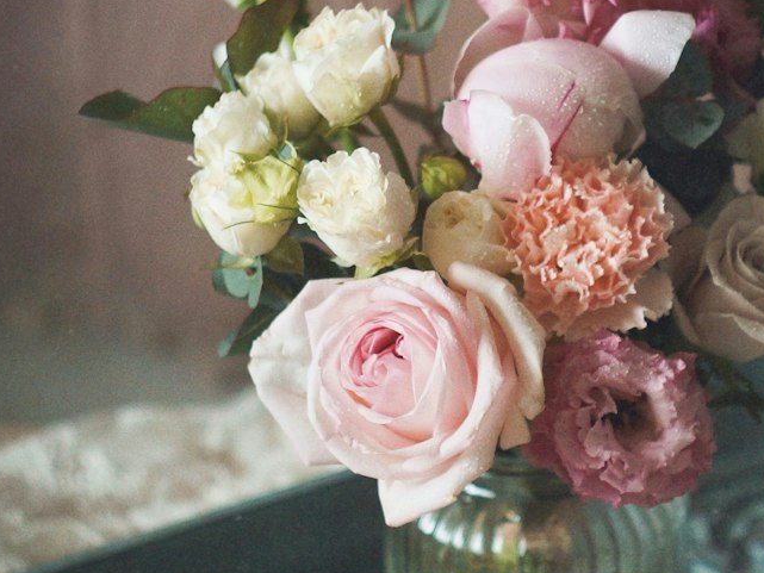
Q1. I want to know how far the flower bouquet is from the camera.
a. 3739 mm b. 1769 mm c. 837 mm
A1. c

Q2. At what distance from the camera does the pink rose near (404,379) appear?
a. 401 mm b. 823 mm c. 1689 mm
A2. b

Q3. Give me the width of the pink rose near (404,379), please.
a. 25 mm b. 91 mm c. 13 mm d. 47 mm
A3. b

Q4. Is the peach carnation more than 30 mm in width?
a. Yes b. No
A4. a

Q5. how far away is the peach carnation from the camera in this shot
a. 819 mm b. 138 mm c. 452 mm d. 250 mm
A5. a

